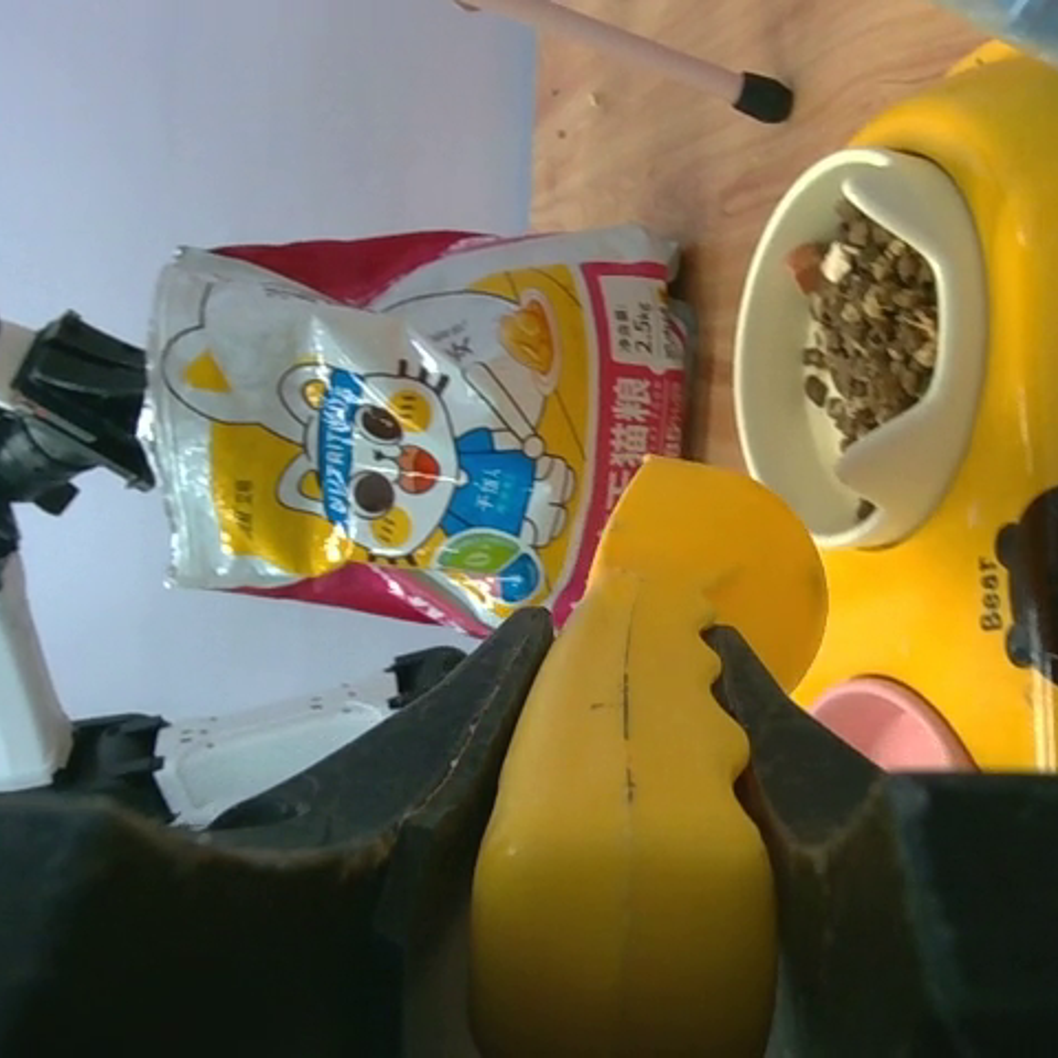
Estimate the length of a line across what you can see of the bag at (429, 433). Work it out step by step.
Physical span ~ 27.7 cm
Edges: (146, 440), (682, 427)
Apparent span = sqrt((682 - 146)**2 + (440 - 427)**2) = 536 px
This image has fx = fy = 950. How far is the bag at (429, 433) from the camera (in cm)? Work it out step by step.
Distance from the camera = focal length * physical span / apparent span = 950 * 27.7 / 536 = 49.1 cm
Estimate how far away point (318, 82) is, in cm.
96.8
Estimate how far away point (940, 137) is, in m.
0.27
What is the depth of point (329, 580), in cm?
57.1
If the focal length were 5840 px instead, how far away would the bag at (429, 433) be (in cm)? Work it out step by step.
Distance from the camera = focal length * physical span / apparent span = 5840 * 27.7 / 536 = 301.8 cm
